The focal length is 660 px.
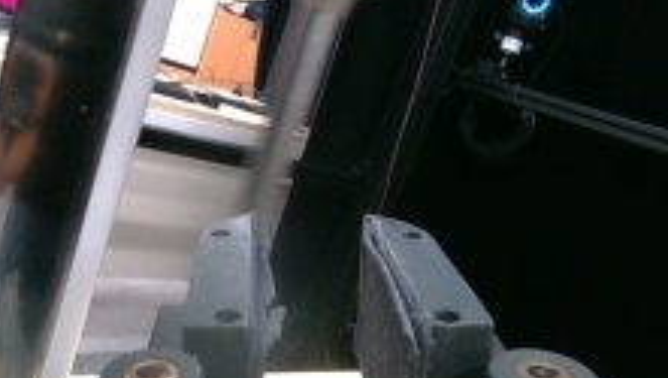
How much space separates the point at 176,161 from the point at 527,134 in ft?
2.74

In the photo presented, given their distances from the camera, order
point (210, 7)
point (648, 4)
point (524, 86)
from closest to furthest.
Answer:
1. point (648, 4)
2. point (524, 86)
3. point (210, 7)

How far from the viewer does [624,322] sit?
1236mm

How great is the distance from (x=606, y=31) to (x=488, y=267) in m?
0.52

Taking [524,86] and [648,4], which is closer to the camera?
[648,4]

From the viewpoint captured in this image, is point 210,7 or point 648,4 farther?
point 210,7

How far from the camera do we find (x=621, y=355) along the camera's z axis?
4.032ft

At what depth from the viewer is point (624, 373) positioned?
3.996 feet

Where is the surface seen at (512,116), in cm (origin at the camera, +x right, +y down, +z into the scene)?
(37.0, -15.1, 145.7)

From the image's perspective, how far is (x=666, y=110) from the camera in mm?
1255

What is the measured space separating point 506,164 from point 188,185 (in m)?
0.79

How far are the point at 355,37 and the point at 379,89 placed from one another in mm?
136

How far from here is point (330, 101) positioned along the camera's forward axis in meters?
1.44

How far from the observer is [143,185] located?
162.0 centimetres

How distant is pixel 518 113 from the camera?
1446 millimetres

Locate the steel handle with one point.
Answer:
[46, 170]

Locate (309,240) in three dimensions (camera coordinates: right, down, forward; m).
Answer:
(-0.060, 0.121, 1.533)

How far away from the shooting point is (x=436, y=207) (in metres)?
1.56
